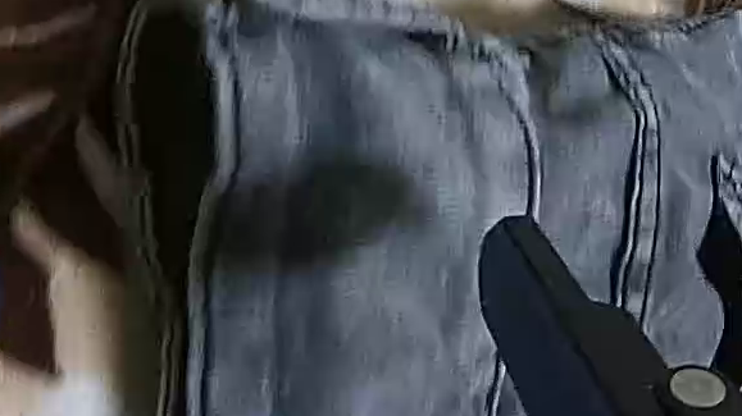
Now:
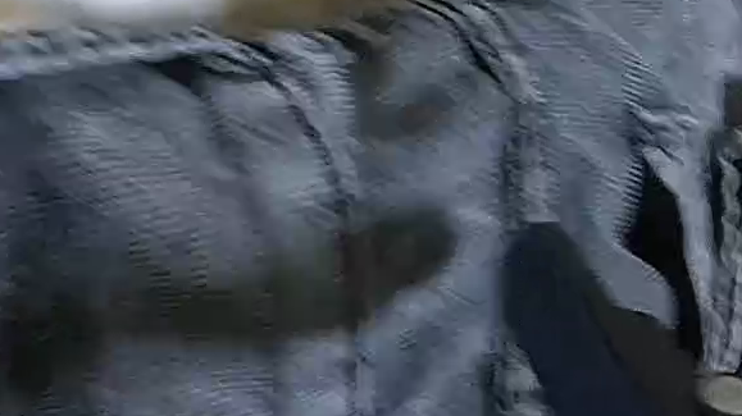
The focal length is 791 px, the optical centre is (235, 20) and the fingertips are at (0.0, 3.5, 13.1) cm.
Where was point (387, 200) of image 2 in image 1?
[558, 175]
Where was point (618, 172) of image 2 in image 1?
[702, 200]
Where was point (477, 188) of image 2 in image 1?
[611, 176]
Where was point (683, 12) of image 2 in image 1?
out of view
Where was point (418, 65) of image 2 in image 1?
[578, 78]
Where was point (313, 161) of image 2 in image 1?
[515, 131]
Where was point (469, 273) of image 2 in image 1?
[597, 243]
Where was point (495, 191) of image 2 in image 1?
[623, 190]
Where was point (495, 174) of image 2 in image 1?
[624, 177]
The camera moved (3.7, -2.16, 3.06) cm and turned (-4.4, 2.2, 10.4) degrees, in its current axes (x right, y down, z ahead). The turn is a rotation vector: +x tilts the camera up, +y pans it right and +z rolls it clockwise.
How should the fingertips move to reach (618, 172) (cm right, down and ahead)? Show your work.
In image 1: (702, 200)
Lens distortion: significant, but it mostly cancels in the depth
Corrected for the turn = (702, 200) rotated by (4.4, -2.2, -10.4) degrees = (676, 53)
Disparity in y = 53 - 172 = -119 px
Pixels from centre = 53 - 20 = 33 px
Depth = (focal length * move down - pixels from centre * move ahead) / disparity = (791 * (-2.16) - 33 * 3.06) / (-119) = (-1708.56 - 100.98) / (-119) = -1809.54 / (-119) = 15.2 cm
Right of the camera ~ 8.2 cm
Down from the camera ~ 3.2 cm
From the fingertips = (right, down, depth) - fingertips = (8.2, 3.2, 15.2) - (0.0, 3.5, 13.1) = (8.2, -0.3, 2.1) cm
Between the fingers? no
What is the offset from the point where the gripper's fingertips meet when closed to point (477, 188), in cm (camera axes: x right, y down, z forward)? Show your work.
In image 1: (611, 176)
Lens distortion: significant, but it mostly cancels in the depth
Corrected for the turn = (611, 176) rotated by (4.4, -2.2, -10.4) degrees = (587, 46)
Disparity in y = 46 - 188 = -142 px
Pixels from centre = 46 - 20 = 26 px
Depth = (focal length * move down - pixels from centre * move ahead) / disparity = (791 * (-2.16) - 26 * 3.06) / (-142) = (-1708.56 - 79.56) / (-142) = -1788.12 / (-142) = 12.6 cm
Right of the camera ~ 4.1 cm
Down from the camera ~ 2.8 cm
From the fingertips = (right, down, depth) - fingertips = (4.1, 2.8, 12.6) - (0.0, 3.5, 13.1) = (4.1, -0.7, -0.5) cm
Between the fingers? maybe
